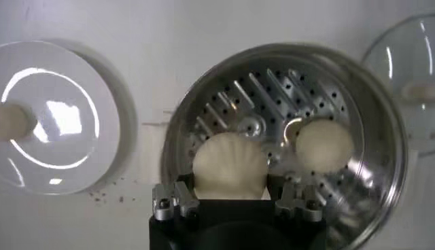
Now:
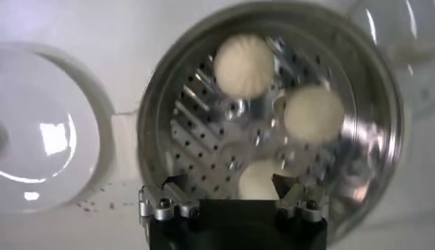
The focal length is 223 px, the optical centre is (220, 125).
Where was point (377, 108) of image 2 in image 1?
[384, 148]
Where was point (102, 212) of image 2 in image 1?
[110, 203]
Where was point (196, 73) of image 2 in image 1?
[220, 94]
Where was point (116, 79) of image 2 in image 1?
[143, 84]
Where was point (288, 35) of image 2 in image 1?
[309, 70]
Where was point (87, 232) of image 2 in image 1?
[95, 221]
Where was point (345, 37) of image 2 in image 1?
[361, 82]
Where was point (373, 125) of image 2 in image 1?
[378, 163]
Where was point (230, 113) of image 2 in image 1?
[246, 133]
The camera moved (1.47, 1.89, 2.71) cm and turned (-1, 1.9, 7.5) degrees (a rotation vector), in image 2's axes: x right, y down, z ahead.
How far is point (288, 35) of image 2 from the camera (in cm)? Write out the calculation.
Same point in image 1: (309, 70)
Lens distortion: small
With the camera's turn undone = (309, 70) rotated by (1, -1.9, -7.5) degrees = (293, 56)
Shift in y = 56 - 35 = 21 px
Pixels from centre = 56 - 125 = -69 px
Depth = (focal length * move down - pixels from centre * move ahead) / shift = (223 * 1.89 - (-69) * 2.71) / 21 = (421.47 - (-186.99)) / 21 = 608.46 / 21 = 29.0 cm
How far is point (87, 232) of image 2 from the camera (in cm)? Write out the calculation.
Same point in image 1: (95, 221)
Lens distortion: small
With the camera's turn undone = (95, 221) rotated by (1, -1.9, -7.5) degrees = (100, 234)
Shift in x = 100 - 87 = 13 px
Pixels from centre = 100 - 220 = -120 px
Depth = (focal length * move right - pixels from centre * move ahead) / shift = (223 * 1.47 - (-120) * 2.71) / 13 = (327.81 - (-325.2)) / 13 = 653.01 / 13 = 50.2 cm
